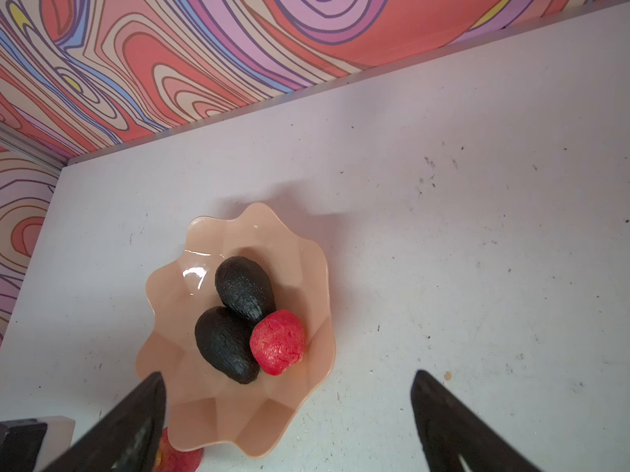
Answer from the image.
From the wrist camera's view, which side of the dark avocado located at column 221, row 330 faces away from the gripper: left or right? -> left
When the gripper slides sideways to push the dark avocado, which side of the gripper leads, left or right, from the camera's view? -> left
